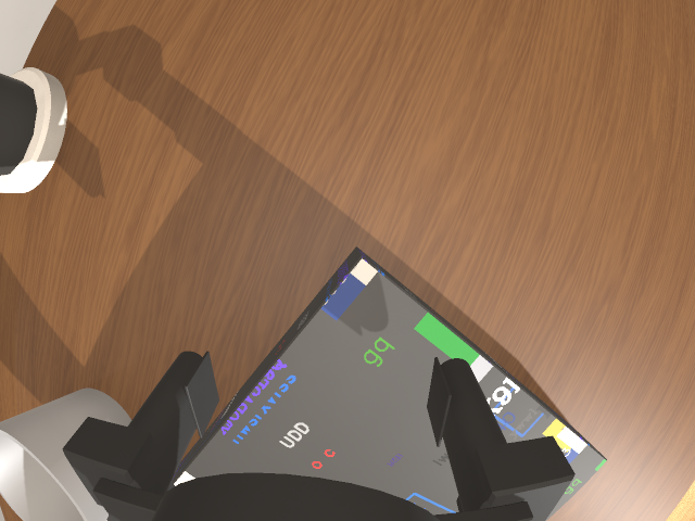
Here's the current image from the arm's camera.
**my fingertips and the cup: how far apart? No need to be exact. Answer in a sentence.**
It's 15 centimeters.

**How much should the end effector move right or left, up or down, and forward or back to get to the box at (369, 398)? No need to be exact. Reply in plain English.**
To get to the box: 2 centimeters right, 2 centimeters down and 2 centimeters forward.

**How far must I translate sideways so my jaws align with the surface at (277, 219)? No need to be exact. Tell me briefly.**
3 centimeters left to line up with the surface at (277, 219).

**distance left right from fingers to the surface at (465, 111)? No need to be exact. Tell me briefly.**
Best guess: 7 centimeters right.

